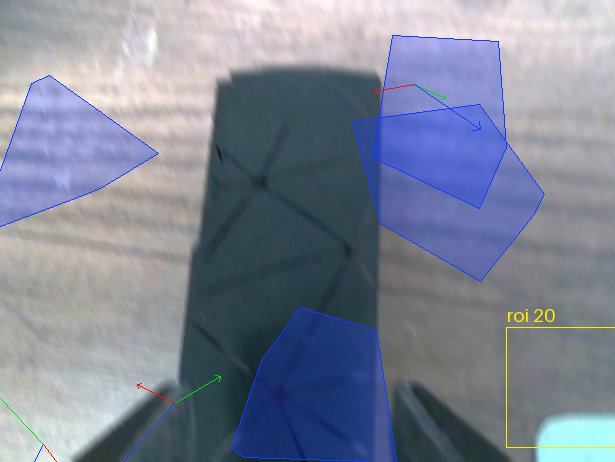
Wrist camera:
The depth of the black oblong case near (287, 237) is 4.6 inches.
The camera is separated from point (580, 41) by 6.8 inches.
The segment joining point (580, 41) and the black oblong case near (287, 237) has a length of 5.4 inches.
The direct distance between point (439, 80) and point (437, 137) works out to 0.9 inches.
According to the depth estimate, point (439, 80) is 6.7 inches from the camera.
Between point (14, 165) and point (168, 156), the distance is 2.3 inches.
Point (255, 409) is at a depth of 4.1 inches.
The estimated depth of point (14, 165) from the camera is 6.6 inches.
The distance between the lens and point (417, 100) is 6.6 inches.
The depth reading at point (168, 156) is 6.5 inches.
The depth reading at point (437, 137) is 6.5 inches.
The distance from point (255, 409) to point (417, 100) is 4.8 inches.
